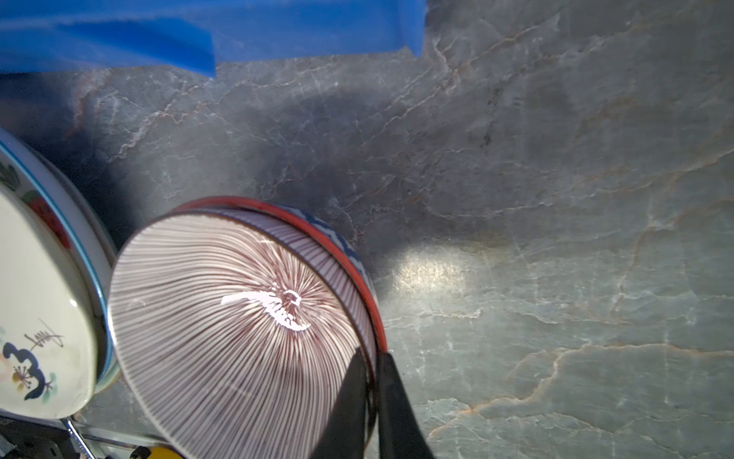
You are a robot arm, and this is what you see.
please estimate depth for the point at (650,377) 5.4 inches
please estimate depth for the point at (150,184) 6.6 inches
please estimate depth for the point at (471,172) 5.1 inches
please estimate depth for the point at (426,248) 5.6 inches
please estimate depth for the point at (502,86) 4.6 inches
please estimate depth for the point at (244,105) 5.6 inches
